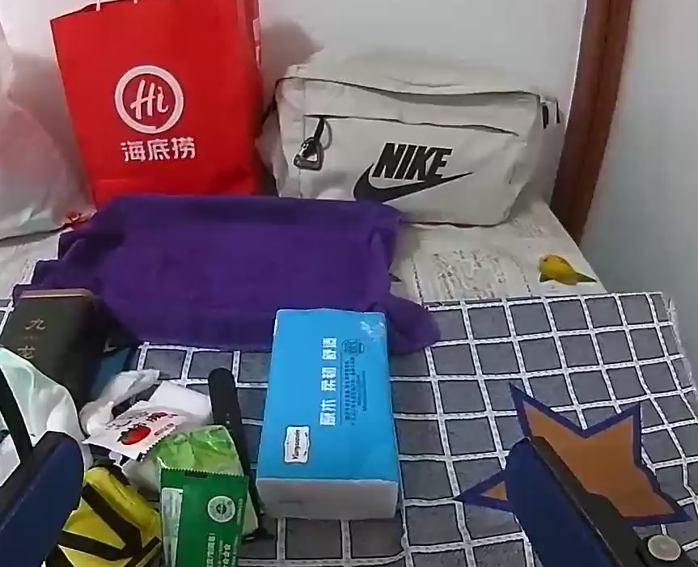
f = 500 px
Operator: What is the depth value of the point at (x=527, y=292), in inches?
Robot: It's about 20.2 inches away.
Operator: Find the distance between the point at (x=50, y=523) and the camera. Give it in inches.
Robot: 3.0 inches.
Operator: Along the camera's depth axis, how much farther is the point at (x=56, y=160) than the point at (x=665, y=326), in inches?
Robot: Estimated 4.0 inches.
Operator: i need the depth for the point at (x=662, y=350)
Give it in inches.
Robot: Its depth is about 17.2 inches.
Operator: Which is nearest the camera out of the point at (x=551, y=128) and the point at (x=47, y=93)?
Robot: I'd say the point at (x=47, y=93).
